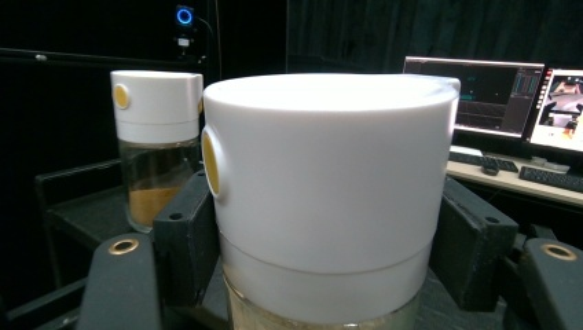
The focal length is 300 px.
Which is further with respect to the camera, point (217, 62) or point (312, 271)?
point (217, 62)

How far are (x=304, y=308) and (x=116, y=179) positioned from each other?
30.9cm

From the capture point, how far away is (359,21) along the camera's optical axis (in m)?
2.01

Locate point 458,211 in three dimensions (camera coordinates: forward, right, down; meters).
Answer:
(0.074, 0.041, 0.011)

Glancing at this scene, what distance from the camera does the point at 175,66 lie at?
118.7 centimetres

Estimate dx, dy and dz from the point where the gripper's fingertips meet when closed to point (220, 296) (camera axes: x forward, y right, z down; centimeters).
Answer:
(6.6, -5.1, 7.2)

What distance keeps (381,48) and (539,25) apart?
2.718 ft

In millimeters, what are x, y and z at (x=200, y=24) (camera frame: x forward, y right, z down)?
(1208, -369, -571)

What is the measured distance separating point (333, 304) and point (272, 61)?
1.21 m

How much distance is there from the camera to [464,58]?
1519 millimetres

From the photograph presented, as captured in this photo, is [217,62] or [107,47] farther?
[217,62]

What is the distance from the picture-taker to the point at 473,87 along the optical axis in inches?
59.12

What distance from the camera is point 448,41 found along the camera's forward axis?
181.5 centimetres

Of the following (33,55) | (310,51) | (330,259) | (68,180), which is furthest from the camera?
(310,51)

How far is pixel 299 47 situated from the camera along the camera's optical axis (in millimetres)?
2208

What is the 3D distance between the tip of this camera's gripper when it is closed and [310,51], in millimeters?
2231

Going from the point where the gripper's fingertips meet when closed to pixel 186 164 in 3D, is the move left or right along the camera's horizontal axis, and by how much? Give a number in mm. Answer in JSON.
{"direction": "left", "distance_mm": 85}

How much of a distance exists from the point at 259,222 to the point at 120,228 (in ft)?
0.74

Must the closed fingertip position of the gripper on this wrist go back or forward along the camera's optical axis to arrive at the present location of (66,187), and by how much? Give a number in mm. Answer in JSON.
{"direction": "forward", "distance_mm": 156}

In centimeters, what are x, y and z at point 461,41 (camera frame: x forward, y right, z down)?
(178.5, 102.4, -73.9)

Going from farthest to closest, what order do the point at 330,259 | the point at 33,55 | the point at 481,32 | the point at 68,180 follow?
the point at 481,32 > the point at 33,55 > the point at 68,180 > the point at 330,259

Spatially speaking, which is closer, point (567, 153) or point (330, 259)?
point (330, 259)

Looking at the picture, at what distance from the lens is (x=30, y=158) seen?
0.84 meters

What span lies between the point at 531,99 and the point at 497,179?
0.55 m

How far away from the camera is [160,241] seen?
0.224 ft

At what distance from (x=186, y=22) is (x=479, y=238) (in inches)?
52.44

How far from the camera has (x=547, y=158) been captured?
1459mm
